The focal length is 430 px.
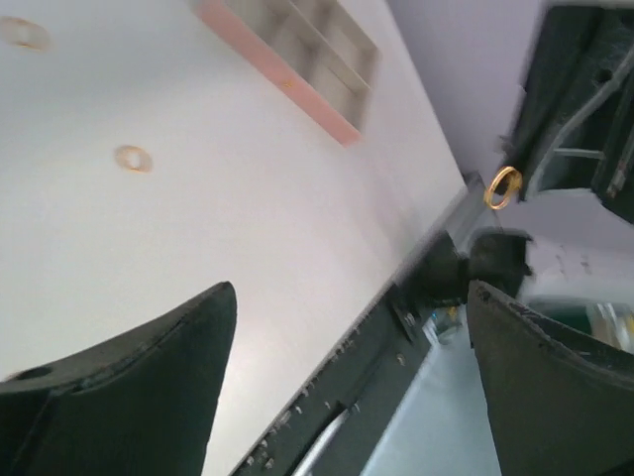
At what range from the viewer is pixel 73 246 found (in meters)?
0.315

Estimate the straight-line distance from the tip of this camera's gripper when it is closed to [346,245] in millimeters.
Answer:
363

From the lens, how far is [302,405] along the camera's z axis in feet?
1.375

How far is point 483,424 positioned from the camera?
649 millimetres

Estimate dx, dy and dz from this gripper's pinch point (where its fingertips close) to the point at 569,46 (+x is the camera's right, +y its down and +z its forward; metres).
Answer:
(0.125, -0.123, 0.070)

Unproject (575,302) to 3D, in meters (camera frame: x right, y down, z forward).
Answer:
(0.306, 0.077, 0.476)

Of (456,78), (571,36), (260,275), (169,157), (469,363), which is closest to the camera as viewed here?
(571,36)

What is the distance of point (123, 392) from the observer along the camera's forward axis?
0.079 m

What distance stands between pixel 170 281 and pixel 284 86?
0.253 meters

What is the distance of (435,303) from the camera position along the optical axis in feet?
1.920

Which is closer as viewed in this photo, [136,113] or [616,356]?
[616,356]

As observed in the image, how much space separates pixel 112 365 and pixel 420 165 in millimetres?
640

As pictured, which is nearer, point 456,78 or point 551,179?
point 551,179

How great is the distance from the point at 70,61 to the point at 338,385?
37.8 centimetres

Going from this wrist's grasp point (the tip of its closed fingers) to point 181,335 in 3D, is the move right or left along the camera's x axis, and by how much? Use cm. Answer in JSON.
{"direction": "left", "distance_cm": 4.4}

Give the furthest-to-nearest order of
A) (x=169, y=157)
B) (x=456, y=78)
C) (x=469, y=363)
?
(x=456, y=78) > (x=469, y=363) > (x=169, y=157)

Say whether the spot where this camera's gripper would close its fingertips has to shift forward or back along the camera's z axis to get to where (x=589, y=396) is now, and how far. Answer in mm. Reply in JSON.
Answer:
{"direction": "back", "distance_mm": 83}

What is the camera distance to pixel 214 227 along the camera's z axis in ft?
1.293

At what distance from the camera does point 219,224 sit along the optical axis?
39.8 cm

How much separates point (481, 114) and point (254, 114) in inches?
18.72

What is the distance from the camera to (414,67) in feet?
2.368

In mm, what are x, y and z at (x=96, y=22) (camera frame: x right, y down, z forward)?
(-177, -174, 359)

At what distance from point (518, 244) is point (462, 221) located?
22.0 cm

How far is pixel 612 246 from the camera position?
72.0 centimetres

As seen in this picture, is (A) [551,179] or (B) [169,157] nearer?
(A) [551,179]

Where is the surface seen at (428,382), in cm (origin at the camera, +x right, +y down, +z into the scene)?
(15.2, 19.6, 56.5)

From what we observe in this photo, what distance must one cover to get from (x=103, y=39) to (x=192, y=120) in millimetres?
90
